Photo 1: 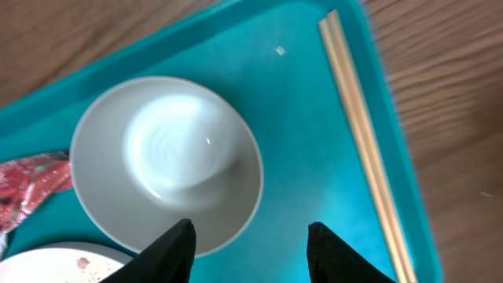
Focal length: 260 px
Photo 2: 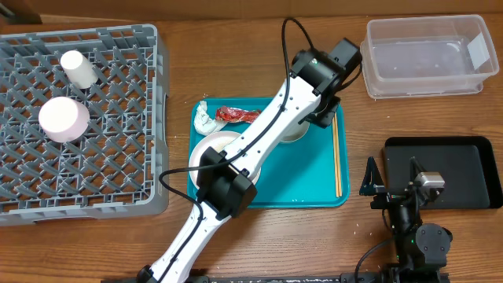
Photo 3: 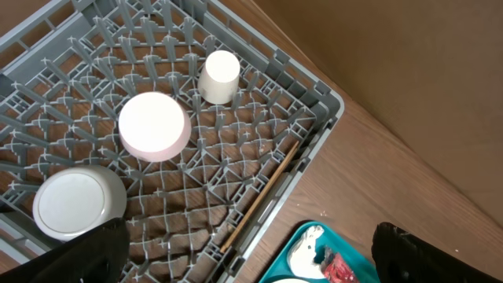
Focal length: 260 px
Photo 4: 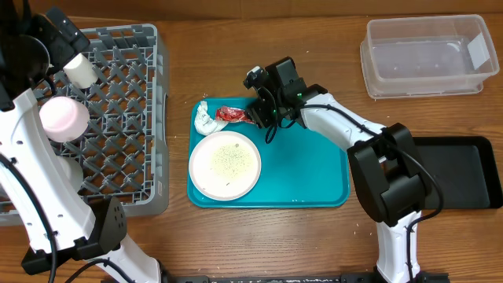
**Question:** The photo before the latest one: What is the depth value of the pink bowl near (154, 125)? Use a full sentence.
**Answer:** The camera sees the pink bowl near (154, 125) at a depth of 40 cm.

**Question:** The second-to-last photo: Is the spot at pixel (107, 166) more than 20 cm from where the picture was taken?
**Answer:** Yep

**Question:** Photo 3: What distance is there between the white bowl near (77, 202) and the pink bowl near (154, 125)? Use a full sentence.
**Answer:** The distance separating the white bowl near (77, 202) and the pink bowl near (154, 125) is roughly 15 cm.

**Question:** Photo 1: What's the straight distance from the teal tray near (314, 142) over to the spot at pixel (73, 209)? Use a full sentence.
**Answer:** Measured in 3D, the distance from the teal tray near (314, 142) to the spot at pixel (73, 209) is 21 cm.

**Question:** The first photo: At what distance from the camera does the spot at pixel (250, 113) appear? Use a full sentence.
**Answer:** The range from the camera to the spot at pixel (250, 113) is 20 cm.

